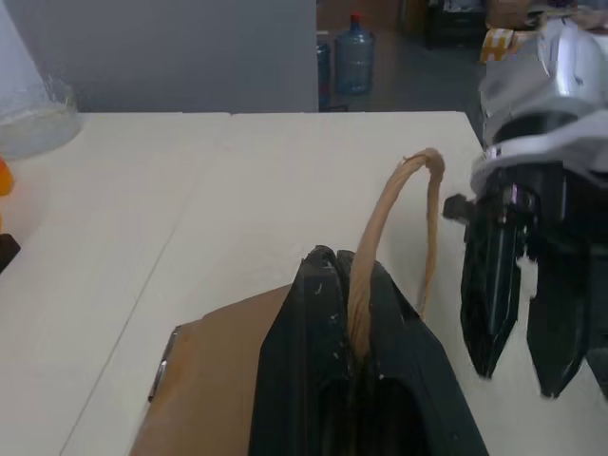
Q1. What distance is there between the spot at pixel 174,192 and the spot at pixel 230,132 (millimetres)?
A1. 155

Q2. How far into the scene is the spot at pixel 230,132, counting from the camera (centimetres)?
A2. 57.3

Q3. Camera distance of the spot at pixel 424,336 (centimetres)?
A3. 6.3

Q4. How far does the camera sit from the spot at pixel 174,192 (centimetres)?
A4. 46.8

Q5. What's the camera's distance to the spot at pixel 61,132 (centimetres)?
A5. 56.2

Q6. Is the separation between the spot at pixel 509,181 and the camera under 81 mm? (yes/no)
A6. No

